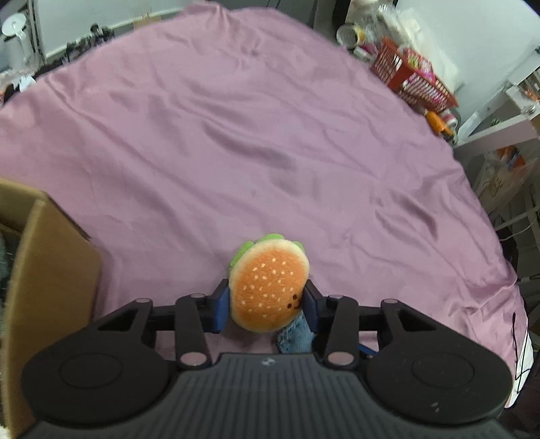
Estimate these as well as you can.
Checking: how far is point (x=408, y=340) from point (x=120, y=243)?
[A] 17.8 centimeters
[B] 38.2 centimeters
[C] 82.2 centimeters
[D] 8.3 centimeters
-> A
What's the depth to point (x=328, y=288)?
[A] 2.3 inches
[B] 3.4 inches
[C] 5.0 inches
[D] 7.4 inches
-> D
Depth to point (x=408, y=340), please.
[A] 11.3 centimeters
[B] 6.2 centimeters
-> B
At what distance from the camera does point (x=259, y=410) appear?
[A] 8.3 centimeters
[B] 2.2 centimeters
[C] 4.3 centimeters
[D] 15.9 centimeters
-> C
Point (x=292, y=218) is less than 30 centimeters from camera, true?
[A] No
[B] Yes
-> B
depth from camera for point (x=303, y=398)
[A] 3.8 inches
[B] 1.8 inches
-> B
